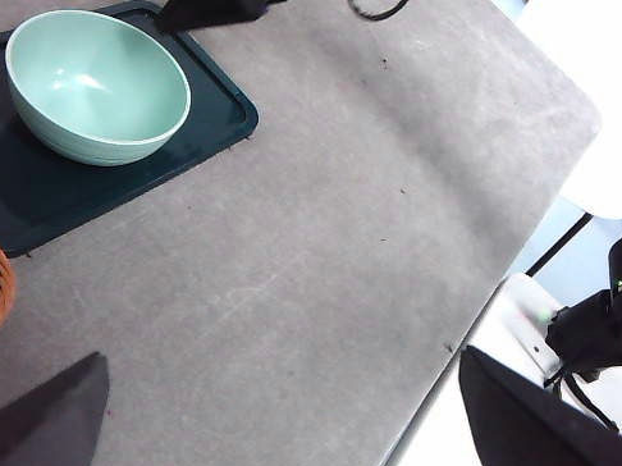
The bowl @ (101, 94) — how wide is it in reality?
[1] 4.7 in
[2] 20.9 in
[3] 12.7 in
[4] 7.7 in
1
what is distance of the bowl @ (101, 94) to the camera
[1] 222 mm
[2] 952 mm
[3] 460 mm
3
